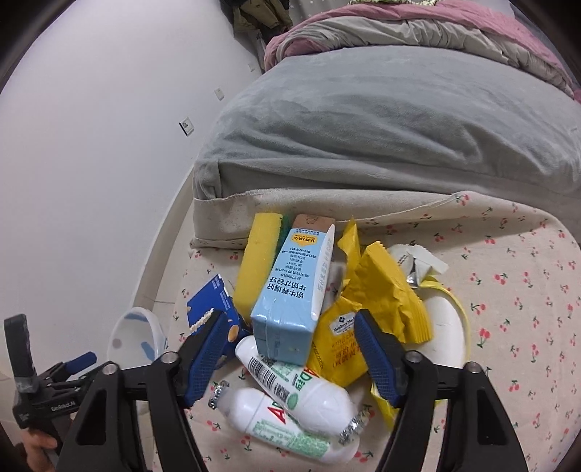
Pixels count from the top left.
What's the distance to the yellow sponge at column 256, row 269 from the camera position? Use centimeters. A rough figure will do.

16 centimeters

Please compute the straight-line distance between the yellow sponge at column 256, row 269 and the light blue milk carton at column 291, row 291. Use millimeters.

51 millimeters

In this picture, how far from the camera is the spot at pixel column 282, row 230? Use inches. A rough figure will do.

7 inches

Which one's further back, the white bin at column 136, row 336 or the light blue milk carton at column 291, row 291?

the white bin

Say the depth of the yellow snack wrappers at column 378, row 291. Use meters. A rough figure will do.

0.13 meters

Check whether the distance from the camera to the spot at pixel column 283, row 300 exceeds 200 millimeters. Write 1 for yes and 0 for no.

0

